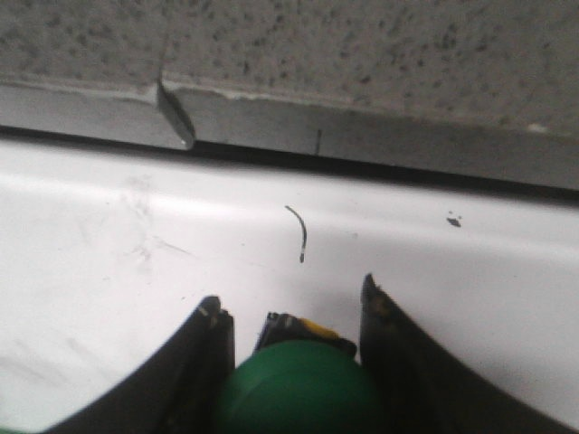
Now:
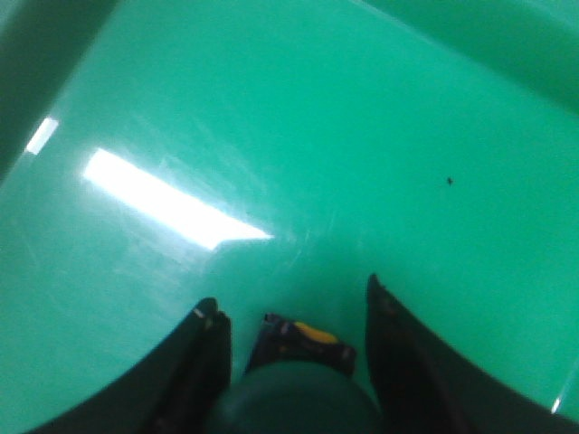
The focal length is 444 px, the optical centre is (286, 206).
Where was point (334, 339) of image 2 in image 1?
moved
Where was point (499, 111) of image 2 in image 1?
out of view
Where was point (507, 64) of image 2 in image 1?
out of view
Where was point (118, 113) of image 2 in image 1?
out of view
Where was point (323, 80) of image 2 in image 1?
out of view
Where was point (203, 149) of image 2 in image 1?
out of view
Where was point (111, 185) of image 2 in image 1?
out of view
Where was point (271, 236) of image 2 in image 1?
out of view
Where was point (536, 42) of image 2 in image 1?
out of view
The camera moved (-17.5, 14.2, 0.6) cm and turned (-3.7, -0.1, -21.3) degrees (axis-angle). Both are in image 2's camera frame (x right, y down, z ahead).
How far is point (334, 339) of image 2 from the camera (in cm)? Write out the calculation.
Match in image 1: it moved, so can't triangulate
Estimated depth ~ 11.5 cm
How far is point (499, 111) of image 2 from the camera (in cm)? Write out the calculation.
Match in image 1: out of view, so can't triangulate
Estimated depth ~ 18.3 cm
